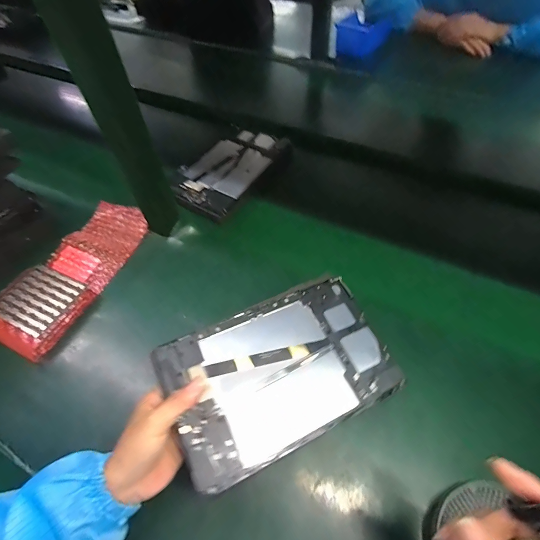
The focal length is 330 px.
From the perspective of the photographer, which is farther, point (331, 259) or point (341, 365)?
point (331, 259)

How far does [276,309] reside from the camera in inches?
15.17

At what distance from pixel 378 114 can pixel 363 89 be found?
3.11 inches

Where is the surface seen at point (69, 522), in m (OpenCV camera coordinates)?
(-0.165, 0.207, 0.267)

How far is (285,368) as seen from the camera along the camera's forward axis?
352mm

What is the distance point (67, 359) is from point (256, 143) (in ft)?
1.658

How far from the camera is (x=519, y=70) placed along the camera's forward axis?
2.716 feet

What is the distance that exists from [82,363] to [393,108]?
952 mm

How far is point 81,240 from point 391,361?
0.507 metres

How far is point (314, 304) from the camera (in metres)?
0.395

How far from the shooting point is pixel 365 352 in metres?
0.373

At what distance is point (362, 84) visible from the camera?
0.902m

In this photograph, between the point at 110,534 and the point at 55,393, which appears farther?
the point at 55,393

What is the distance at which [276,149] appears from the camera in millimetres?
641

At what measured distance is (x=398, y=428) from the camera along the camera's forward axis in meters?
0.387

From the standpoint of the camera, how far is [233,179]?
0.606m

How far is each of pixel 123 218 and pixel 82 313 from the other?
0.181 m

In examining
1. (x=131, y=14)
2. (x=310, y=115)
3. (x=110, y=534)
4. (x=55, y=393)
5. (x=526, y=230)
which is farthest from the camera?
(x=131, y=14)

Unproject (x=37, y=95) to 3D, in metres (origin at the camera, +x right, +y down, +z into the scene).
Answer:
(-0.631, -0.474, 0.883)

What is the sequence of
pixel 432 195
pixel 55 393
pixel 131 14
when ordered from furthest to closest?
pixel 131 14 > pixel 432 195 > pixel 55 393

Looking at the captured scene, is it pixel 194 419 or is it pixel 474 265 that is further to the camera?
pixel 474 265

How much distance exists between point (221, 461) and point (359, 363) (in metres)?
0.174

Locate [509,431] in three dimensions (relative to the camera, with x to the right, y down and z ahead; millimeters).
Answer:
(254, 172, 346)
